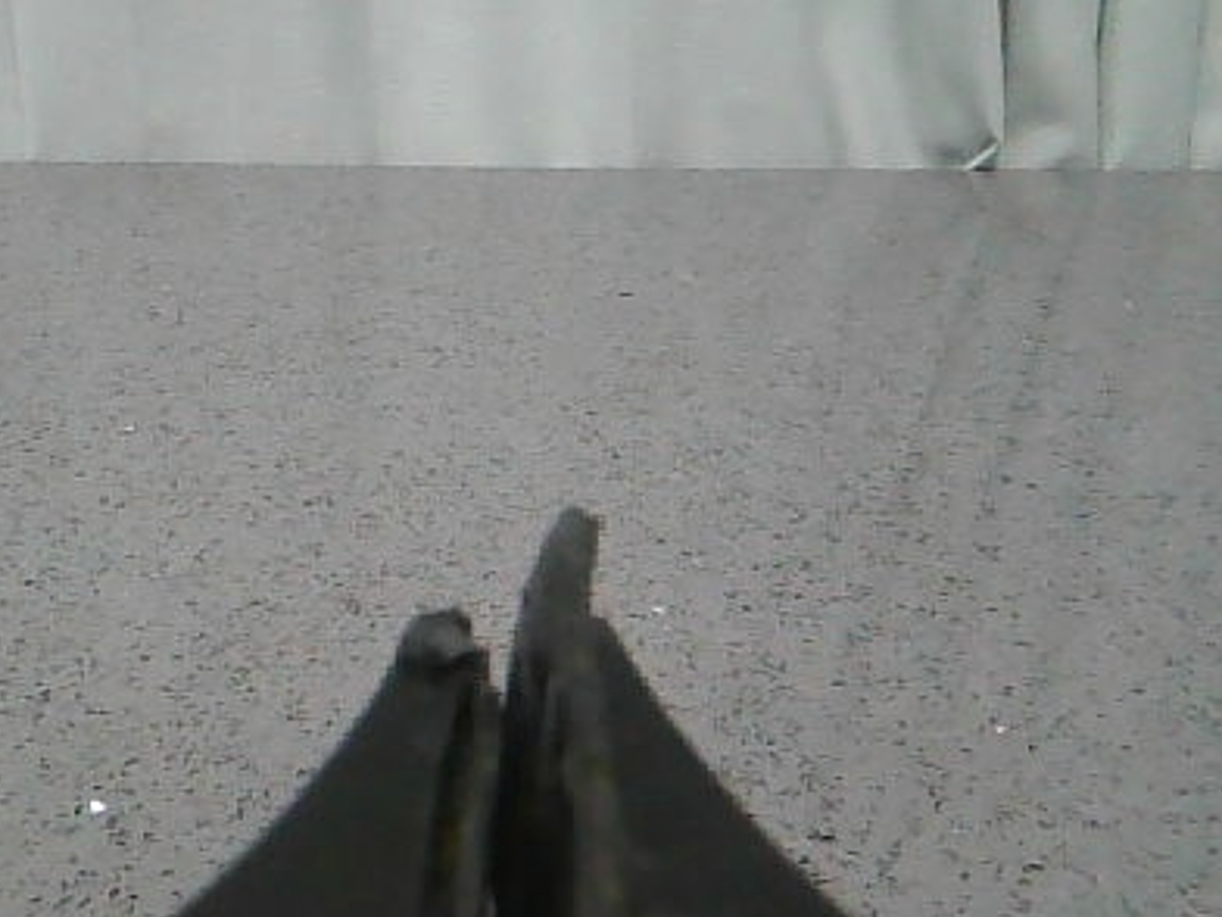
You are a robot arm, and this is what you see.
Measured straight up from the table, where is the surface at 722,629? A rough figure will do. Approx. 0 mm
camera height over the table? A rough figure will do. Approx. 249 mm
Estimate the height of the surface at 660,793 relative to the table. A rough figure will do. Approx. 189 mm
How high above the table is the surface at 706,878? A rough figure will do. Approx. 191 mm
